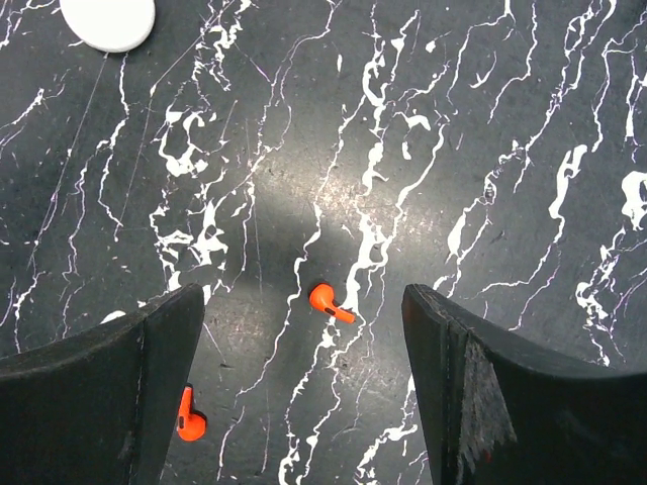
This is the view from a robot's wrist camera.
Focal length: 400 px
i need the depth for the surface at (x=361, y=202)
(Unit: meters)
0.255m
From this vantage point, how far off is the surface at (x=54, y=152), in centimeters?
23.9cm
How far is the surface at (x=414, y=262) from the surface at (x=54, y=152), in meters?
0.234m
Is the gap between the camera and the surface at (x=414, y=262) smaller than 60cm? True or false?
True
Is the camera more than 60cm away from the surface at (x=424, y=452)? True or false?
False
